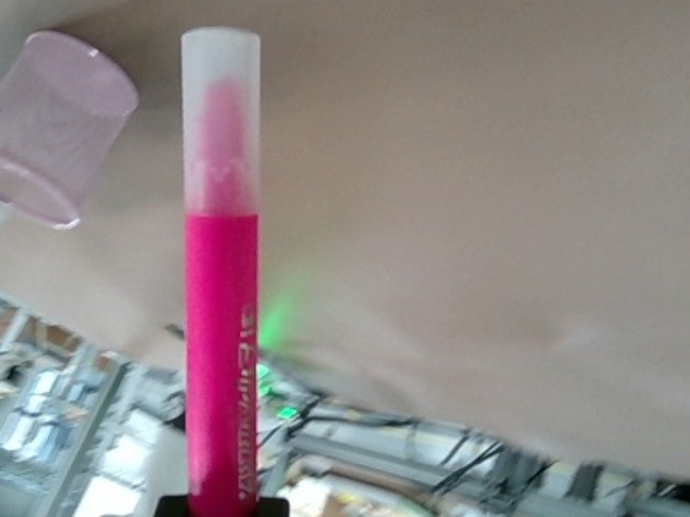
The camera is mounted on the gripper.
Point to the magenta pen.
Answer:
(x=219, y=376)
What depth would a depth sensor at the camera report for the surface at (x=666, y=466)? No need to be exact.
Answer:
Roughly 765 millimeters
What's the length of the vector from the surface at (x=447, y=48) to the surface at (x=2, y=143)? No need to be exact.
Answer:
Roughly 260 millimeters
